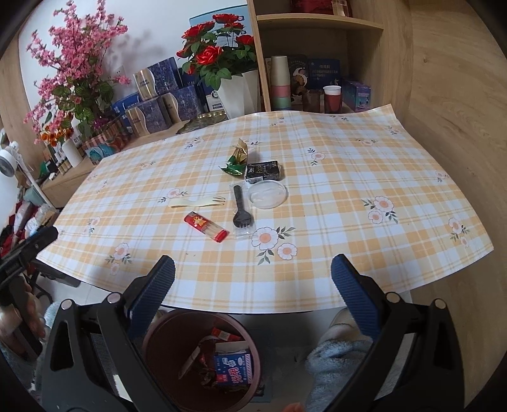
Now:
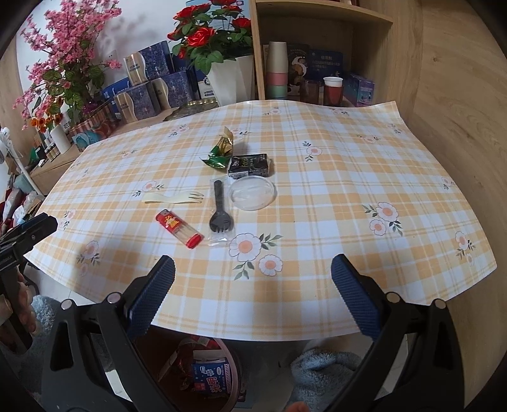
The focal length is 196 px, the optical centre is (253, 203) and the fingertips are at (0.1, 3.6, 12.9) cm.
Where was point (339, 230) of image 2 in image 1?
[342, 221]
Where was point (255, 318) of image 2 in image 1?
[277, 295]
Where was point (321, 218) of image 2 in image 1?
[327, 212]
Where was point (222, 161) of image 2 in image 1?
[239, 168]
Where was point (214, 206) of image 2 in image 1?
[236, 207]
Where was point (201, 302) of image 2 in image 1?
[230, 285]
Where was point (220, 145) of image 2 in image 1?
[236, 155]
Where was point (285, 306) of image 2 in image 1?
[301, 283]
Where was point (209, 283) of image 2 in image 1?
[237, 269]
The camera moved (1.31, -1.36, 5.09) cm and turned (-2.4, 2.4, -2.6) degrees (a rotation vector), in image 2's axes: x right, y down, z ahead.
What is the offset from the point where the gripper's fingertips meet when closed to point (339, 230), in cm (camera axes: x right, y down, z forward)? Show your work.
Same point in image 1: (342, 221)
Lens distortion: small
Corrected for the turn = (342, 221) rotated by (2.4, -2.4, 2.6) degrees = (331, 216)
Disparity in y = 216 - 230 = -14 px
Pixels from centre = 216 - 203 = 13 px
Depth = (focal length × move down - pixels from centre × move ahead) / disparity = (196 × (-1.36) - 13 × 5.09) / (-14) = (-266.56 - 66.17) / (-14) = -332.73 / (-14) = 23.8 cm
Right of the camera ≈ 11.3 cm
Down from the camera ≈ 3.5 cm
Offset = (right, down, depth) - fingertips = (11.3, 3.5, 23.8) - (0.1, 3.6, 12.9) = (11.2, -0.1, 10.9) cm
Is that point where the fingertips would close? no
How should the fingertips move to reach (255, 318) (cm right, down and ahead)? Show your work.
Same point in image 1: (277, 295)
Lens distortion: too large to triangulate
Depth ≈ 17.3 cm
Right of the camera ≈ 0.2 cm
Down from the camera ≈ 11.7 cm
Offset = (right, down, depth) - fingertips = (0.2, 11.7, 17.3) - (0.1, 3.6, 12.9) = (0.1, 8.1, 4.4) cm
Is that point where the fingertips would close? no
